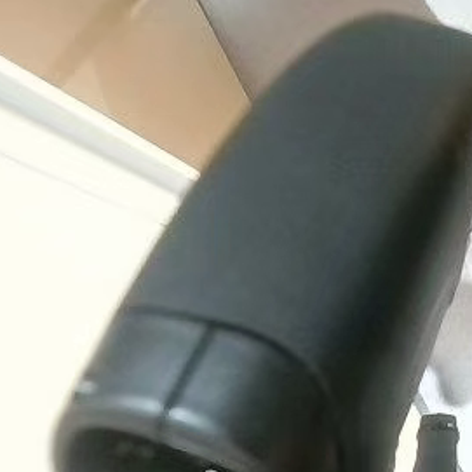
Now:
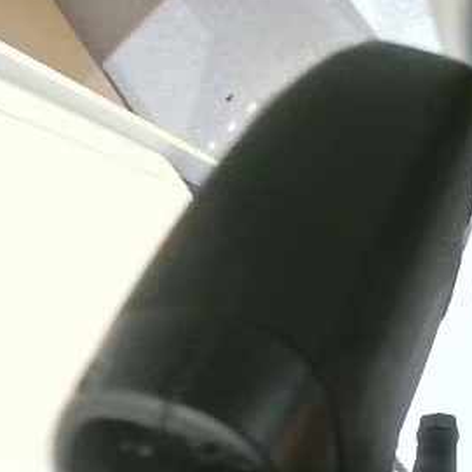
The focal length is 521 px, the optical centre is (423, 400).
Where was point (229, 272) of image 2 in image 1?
on the gripper
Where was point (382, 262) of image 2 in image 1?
on the gripper
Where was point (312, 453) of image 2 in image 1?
on the gripper
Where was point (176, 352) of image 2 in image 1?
on the gripper
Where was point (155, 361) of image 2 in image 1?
on the gripper
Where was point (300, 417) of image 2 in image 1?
on the gripper
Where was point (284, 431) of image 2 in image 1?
on the gripper
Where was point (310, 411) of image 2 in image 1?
on the gripper
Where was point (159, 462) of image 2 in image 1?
on the gripper
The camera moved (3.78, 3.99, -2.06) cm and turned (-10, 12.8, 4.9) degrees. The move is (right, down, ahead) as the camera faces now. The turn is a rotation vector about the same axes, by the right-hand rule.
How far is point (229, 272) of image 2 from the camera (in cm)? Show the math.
Match in image 1: it moves with the camera, so can't triangulate
Depth by eye ≈ 5.5 cm
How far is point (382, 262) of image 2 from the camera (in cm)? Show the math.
Match in image 1: it moves with the camera, so can't triangulate
Depth by eye ≈ 6.1 cm
